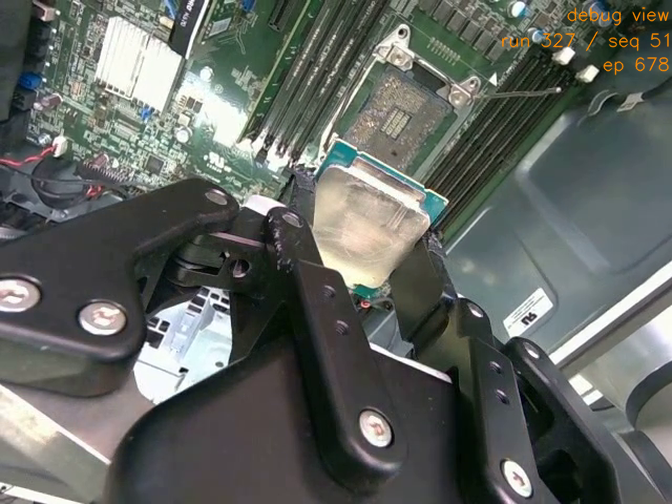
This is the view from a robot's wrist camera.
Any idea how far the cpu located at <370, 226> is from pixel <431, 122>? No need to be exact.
6 inches
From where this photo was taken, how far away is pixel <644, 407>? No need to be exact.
12 inches
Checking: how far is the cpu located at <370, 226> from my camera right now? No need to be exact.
6 inches
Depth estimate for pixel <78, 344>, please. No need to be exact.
2 inches
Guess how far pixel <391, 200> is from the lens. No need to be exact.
6 inches
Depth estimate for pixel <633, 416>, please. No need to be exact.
13 inches
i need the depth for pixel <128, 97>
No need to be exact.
10 inches
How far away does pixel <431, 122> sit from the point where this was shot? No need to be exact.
11 inches
